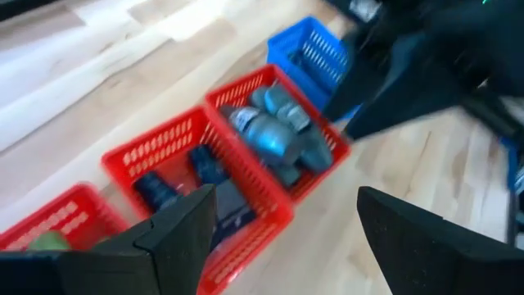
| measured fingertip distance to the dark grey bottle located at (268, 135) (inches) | 8.2 |
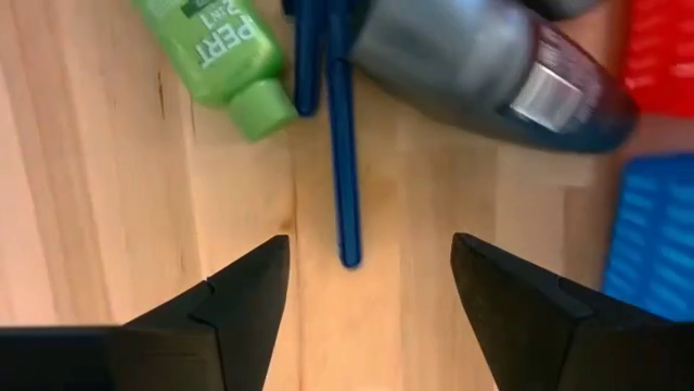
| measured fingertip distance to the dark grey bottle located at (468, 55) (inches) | 2.5 |
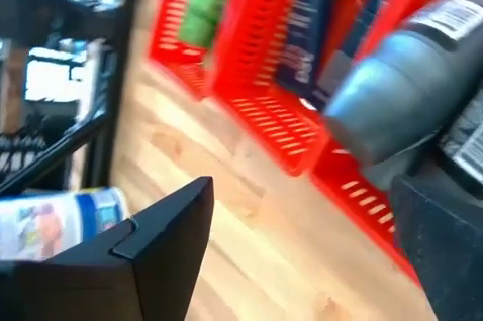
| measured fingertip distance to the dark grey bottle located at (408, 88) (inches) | 2.3 |
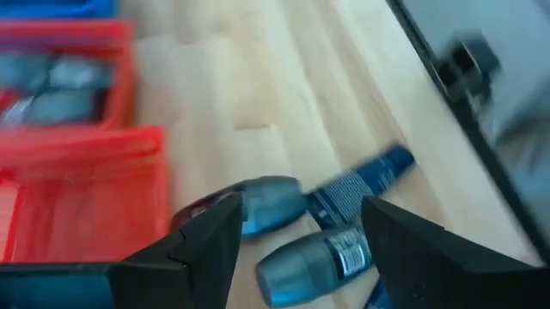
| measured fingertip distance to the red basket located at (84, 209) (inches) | 9.3 |
